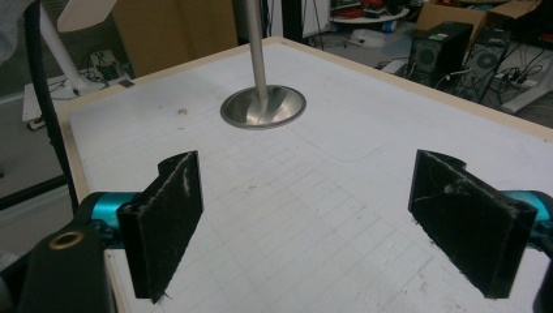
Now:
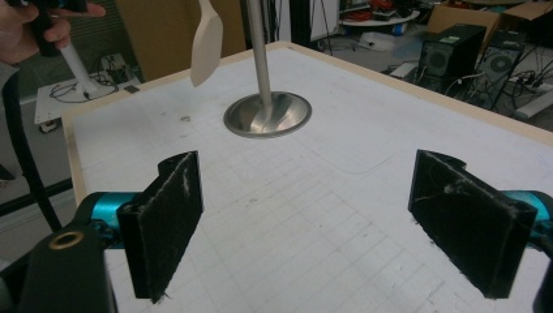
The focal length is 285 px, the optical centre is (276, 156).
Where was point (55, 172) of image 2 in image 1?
[49, 169]
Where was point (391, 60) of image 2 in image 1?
[382, 57]
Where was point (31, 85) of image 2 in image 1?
[18, 82]
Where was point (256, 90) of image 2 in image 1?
[251, 84]
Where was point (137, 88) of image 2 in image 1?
[132, 82]
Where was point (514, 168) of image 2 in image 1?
[497, 155]
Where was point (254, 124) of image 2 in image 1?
[251, 116]
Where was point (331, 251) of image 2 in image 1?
[328, 232]
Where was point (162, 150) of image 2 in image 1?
[160, 142]
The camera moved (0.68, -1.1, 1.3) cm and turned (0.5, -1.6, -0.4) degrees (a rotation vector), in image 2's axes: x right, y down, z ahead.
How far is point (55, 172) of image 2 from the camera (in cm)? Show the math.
Match in image 1: (49, 169)
Lens distortion: small
Without the rotation = (49, 169) rotated by (-0.5, 1.6, 0.4) degrees = (62, 170)
Shift in x = 62 − 55 = 7 px, too small to triangulate
Estimated depth ≈ 162.1 cm
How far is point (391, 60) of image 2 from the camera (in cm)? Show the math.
Match in image 1: (382, 57)
Lens distortion: small
Without the rotation = (382, 57) rotated by (-0.5, 1.6, 0.4) degrees = (392, 59)
Shift in x = 392 − 391 = 1 px, too small to triangulate
Estimated depth ≈ 247.1 cm
